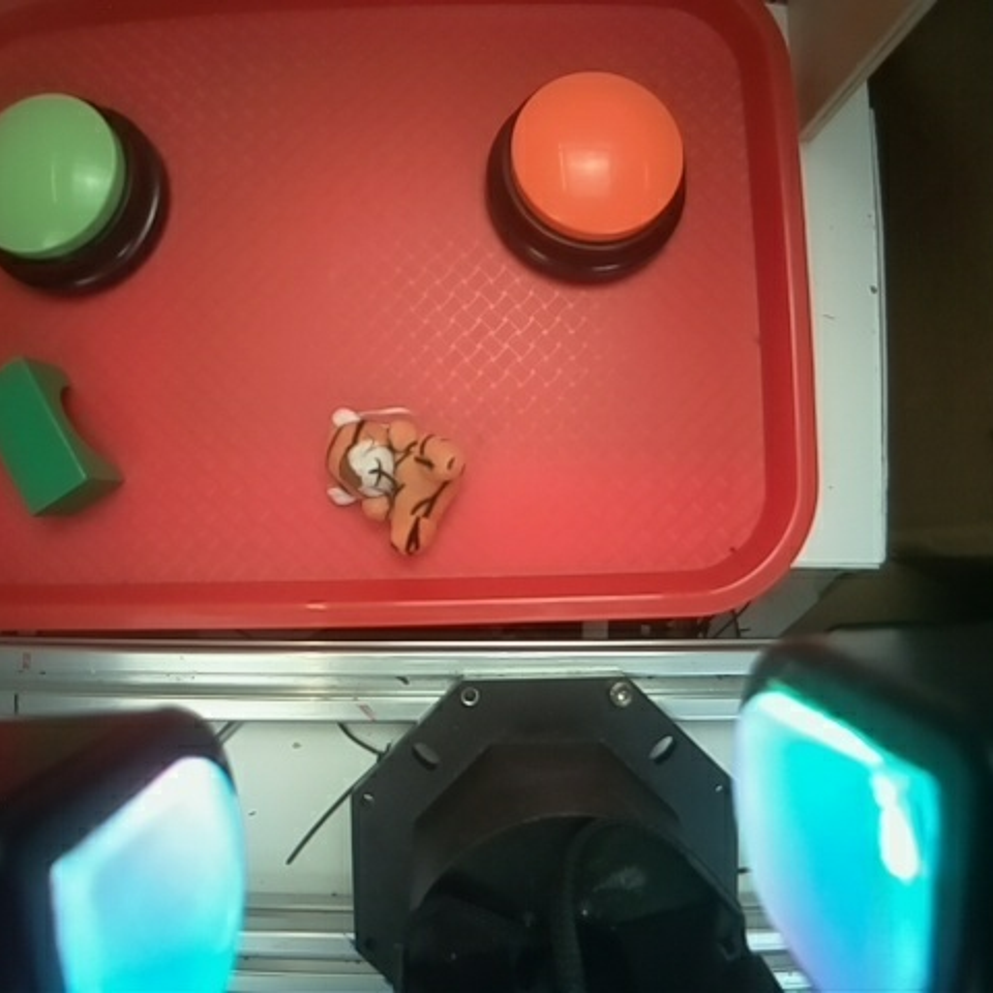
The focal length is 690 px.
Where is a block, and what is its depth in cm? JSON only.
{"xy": [46, 435], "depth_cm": 26.4}
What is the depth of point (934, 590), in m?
0.296
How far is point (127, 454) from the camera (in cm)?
29.3
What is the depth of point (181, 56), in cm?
30.0
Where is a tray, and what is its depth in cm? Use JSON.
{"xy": [358, 590], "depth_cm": 28.8}
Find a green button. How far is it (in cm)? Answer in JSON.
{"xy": [46, 176], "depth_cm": 26.1}
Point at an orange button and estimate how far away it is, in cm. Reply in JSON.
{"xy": [586, 154], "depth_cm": 26.4}
